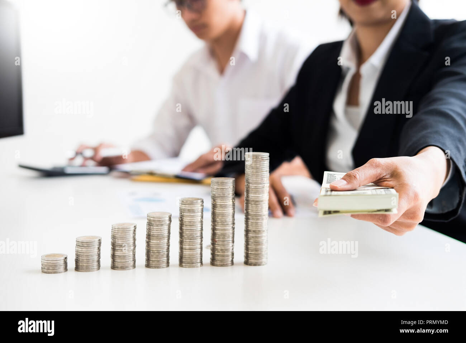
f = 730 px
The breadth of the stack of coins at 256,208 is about 1 inch.
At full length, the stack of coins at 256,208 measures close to 5 inches.
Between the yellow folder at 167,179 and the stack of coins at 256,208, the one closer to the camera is the stack of coins.
